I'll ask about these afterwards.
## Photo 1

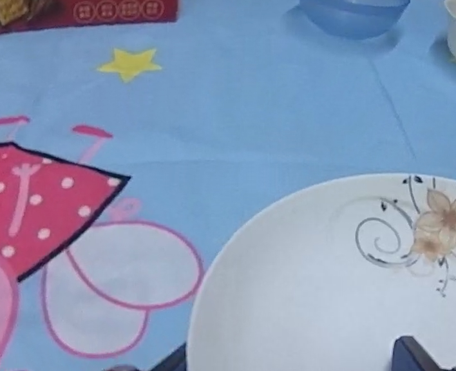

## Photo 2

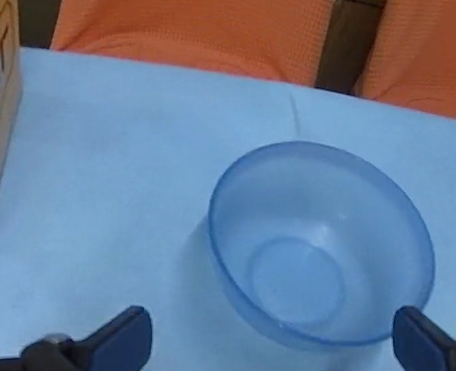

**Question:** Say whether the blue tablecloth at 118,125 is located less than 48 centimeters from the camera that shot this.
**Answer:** Yes.

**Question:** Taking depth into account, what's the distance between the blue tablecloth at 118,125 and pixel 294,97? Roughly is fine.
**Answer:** About 11 centimeters apart.

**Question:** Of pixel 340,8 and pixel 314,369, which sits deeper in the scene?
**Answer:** Pixel 340,8, it's more distant.

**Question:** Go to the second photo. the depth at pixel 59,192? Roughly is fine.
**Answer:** 22 centimeters, roughly.

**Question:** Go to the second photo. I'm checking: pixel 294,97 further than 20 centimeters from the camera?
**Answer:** Yes.

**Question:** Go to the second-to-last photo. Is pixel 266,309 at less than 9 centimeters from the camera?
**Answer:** No.

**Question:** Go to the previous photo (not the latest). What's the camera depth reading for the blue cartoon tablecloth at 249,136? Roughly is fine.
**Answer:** Maybe 29 centimeters.

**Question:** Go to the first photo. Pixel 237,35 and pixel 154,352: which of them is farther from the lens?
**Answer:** That's pixel 237,35.

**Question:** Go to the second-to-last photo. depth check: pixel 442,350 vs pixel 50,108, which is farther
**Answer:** The more distant is pixel 50,108.

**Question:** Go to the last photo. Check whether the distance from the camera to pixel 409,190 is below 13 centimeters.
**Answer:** No.

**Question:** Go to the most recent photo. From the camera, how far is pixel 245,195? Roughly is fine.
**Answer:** Maybe 21 centimeters.

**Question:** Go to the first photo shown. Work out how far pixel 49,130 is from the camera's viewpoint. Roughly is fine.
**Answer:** 29 centimeters or so.

